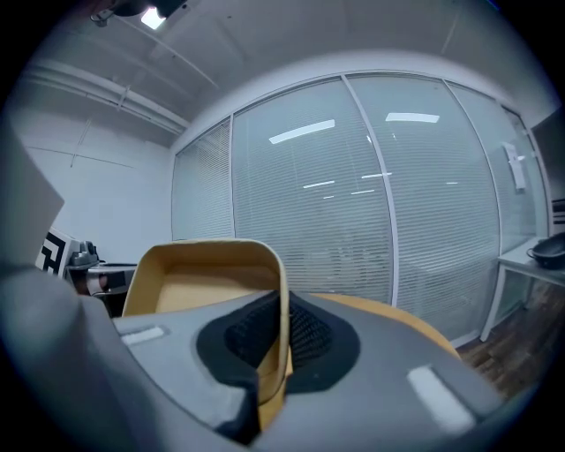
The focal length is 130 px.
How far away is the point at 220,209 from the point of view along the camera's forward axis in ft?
3.665

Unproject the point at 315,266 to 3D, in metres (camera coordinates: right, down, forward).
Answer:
(0.202, 0.268, 0.821)

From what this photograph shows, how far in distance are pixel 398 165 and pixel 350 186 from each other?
351 millimetres

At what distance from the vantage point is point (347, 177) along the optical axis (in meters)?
0.762

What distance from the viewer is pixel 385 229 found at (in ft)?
2.221

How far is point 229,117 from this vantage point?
1.144m

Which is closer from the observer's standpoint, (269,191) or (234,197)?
(269,191)

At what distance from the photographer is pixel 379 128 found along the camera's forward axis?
0.672 m

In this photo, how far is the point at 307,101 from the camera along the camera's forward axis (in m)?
0.855

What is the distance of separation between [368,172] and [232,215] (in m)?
1.029

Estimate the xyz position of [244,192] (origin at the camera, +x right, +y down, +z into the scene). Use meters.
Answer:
(-0.319, -0.251, 1.027)

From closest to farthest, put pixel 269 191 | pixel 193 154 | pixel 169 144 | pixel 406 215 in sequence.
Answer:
pixel 406 215
pixel 269 191
pixel 193 154
pixel 169 144

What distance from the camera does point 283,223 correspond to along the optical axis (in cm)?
90.3

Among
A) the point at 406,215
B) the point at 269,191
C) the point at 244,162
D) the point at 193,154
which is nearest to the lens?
the point at 406,215

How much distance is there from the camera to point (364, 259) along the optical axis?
28.23 inches

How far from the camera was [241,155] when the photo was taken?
105.2cm

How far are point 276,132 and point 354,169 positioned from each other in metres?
0.662

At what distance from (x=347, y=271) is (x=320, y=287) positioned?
0.653 feet

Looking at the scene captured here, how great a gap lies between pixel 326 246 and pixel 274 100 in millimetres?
1337

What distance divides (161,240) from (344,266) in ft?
6.776

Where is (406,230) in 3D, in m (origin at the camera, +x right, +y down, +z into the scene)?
(0.725, 0.039, 0.627)

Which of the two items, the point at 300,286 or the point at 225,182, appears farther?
the point at 225,182

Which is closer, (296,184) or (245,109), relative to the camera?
(296,184)
